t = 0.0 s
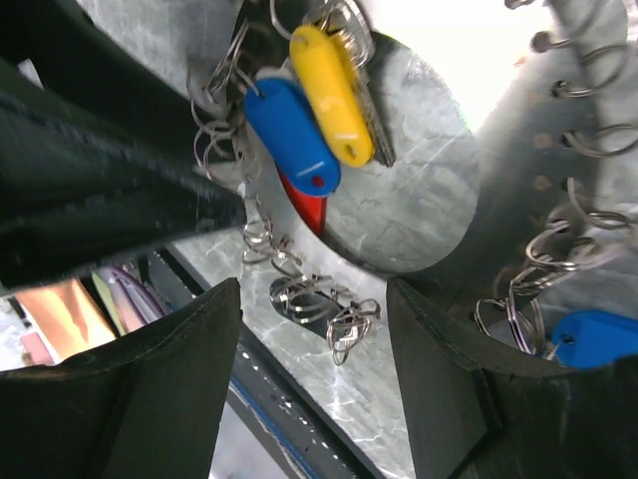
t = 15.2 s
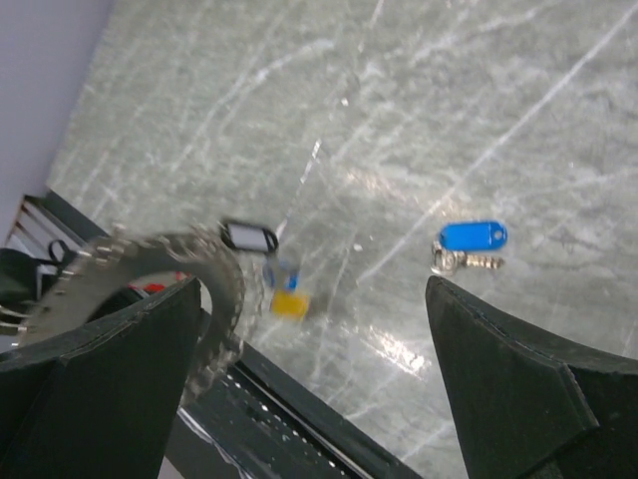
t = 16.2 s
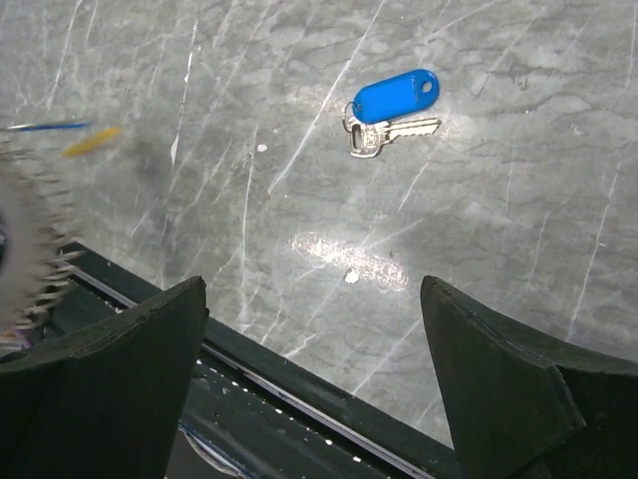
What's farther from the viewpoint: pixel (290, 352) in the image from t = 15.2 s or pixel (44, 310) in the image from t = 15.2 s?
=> pixel (290, 352) in the image from t = 15.2 s
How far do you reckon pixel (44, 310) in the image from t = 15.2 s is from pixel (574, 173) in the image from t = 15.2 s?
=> 343 millimetres
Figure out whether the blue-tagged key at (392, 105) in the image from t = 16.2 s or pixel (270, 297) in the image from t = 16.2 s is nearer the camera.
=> the blue-tagged key at (392, 105) in the image from t = 16.2 s
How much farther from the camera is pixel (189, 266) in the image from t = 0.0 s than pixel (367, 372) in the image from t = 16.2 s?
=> 91 millimetres
